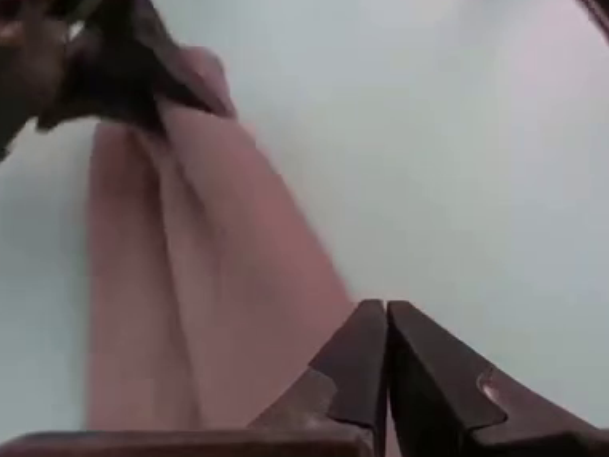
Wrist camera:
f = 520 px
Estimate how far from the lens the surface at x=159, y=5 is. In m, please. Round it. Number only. 0.40
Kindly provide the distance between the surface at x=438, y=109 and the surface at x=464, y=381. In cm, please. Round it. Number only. 32
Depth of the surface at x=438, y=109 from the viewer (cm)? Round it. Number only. 36
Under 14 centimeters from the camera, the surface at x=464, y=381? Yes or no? yes
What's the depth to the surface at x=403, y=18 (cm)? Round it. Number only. 43
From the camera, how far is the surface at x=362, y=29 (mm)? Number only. 410
